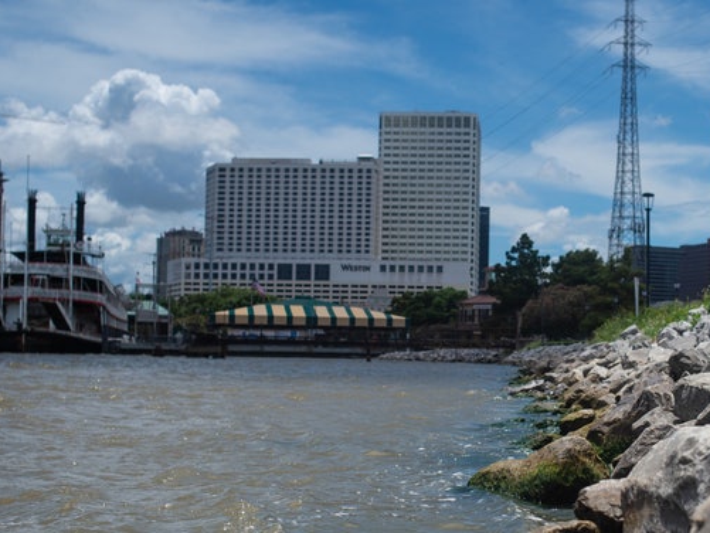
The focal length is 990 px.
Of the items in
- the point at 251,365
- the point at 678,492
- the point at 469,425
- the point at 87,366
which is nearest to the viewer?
the point at 678,492

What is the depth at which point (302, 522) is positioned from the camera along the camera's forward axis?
33.1 feet

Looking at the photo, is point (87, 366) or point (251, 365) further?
point (251, 365)

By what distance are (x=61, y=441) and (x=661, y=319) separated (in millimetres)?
25307

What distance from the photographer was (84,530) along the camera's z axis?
31.1 feet

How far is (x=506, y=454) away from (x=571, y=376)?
14.1 meters

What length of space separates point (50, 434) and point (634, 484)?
41.3 ft

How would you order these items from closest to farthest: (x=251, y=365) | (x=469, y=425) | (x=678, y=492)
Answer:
(x=678, y=492) → (x=469, y=425) → (x=251, y=365)

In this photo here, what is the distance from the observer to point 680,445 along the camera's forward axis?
660cm

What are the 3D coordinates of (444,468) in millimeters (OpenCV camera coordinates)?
(1255, 2841, 13904)

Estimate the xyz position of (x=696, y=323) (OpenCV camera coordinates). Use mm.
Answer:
(8443, 1419, 24573)

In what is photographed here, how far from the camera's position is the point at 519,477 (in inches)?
442

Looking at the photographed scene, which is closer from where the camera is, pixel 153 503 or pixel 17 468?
pixel 153 503

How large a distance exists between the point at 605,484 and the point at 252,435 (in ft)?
32.8

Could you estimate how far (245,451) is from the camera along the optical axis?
15538 millimetres

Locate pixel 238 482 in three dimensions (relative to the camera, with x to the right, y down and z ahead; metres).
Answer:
(-1.47, 2.74, 12.46)

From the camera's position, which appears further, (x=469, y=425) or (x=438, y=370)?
(x=438, y=370)

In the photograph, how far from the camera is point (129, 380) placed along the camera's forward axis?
127 ft

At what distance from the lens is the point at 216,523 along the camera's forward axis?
996 centimetres

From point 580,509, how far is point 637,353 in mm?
14533

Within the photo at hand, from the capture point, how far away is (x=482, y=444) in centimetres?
1689

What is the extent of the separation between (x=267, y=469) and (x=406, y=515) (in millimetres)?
3536

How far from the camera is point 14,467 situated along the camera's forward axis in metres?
13.2
